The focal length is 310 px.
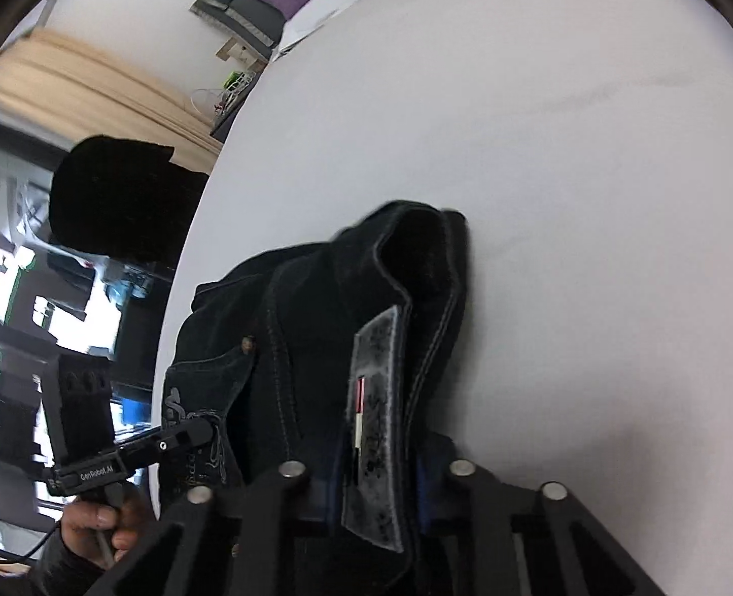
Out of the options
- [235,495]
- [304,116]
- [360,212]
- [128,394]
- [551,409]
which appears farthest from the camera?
[128,394]

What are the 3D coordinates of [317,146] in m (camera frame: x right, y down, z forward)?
(-0.054, -0.167, 0.312)

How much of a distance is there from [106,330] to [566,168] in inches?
116.45

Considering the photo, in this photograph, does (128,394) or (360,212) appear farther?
(128,394)

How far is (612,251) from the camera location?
10.7 cm

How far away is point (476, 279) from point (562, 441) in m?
0.086

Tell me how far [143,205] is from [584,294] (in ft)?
4.924

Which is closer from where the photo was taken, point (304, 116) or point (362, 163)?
point (362, 163)

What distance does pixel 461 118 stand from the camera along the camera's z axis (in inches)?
7.69

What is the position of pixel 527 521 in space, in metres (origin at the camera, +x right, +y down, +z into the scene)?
(0.042, 0.057, 0.057)

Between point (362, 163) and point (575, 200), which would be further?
point (362, 163)

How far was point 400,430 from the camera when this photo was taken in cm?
9.2

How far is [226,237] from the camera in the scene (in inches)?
14.81

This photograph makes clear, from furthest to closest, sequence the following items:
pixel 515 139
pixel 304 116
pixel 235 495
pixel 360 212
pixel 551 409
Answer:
pixel 304 116
pixel 360 212
pixel 515 139
pixel 551 409
pixel 235 495

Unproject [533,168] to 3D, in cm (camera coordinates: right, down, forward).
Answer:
(9.3, -7.5, 14.6)

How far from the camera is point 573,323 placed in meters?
0.110

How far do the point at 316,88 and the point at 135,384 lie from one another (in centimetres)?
141.4

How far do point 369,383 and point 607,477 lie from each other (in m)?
0.104

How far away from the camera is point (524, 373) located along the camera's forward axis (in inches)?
4.56

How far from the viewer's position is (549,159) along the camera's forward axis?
14.2 centimetres

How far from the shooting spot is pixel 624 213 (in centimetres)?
10.7

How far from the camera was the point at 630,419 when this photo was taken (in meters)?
0.080

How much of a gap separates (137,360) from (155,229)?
62.2 centimetres
